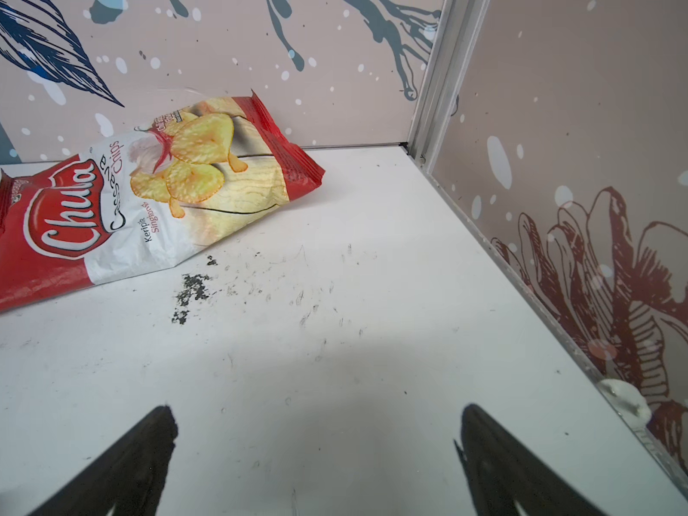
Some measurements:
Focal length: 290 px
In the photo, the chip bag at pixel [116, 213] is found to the left of the gripper.
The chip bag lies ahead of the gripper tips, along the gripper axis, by 18 centimetres.
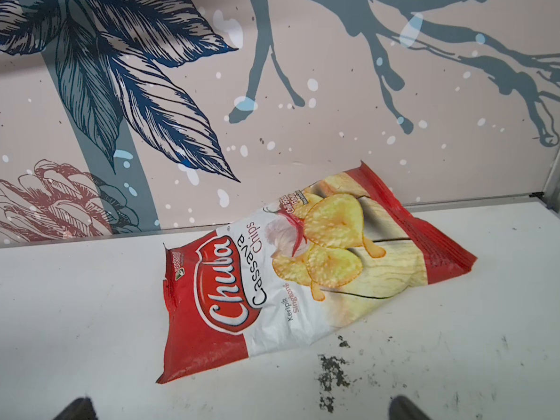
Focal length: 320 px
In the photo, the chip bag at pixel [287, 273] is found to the right of the gripper.
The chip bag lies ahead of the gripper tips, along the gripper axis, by 19 centimetres.
